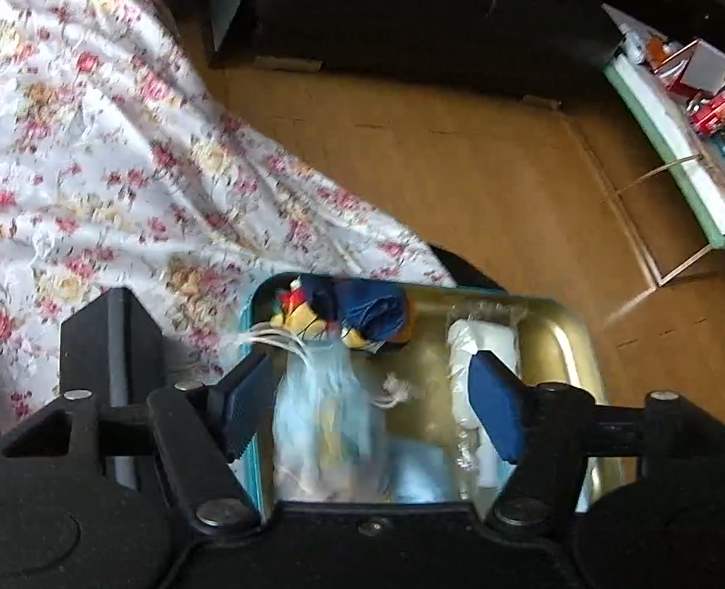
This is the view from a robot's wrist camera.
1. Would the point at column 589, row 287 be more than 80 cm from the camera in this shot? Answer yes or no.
Yes.
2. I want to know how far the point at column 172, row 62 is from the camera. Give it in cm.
42.5 cm.
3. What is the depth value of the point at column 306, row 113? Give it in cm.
99.4 cm.
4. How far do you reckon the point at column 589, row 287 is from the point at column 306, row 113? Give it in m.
0.720 m.
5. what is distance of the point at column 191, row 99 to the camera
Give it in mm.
423 mm.
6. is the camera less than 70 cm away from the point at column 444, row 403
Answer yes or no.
Yes.
